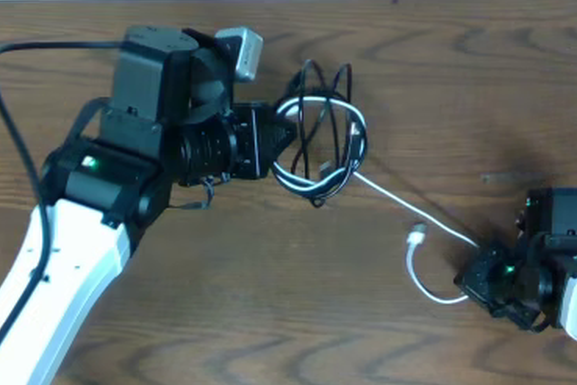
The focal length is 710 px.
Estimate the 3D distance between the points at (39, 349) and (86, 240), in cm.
8.0
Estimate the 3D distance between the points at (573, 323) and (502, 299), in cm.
17.5
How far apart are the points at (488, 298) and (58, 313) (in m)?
0.537
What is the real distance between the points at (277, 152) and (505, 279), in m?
0.299
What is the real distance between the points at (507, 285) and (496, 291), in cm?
2.6
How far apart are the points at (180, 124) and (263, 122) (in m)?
0.072
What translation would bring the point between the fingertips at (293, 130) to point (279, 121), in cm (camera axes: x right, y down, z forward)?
-1.6, -0.4, -3.0
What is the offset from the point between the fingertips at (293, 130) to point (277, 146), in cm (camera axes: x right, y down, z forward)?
-1.7, 2.0, -2.9
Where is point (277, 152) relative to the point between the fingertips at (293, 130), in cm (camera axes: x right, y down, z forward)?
-1.7, 2.6, -2.8
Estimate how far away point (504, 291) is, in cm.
78.2
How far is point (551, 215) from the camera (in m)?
0.705
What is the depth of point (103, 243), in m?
0.482
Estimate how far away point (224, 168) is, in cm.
63.0
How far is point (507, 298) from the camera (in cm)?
78.1
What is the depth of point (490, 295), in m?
0.815
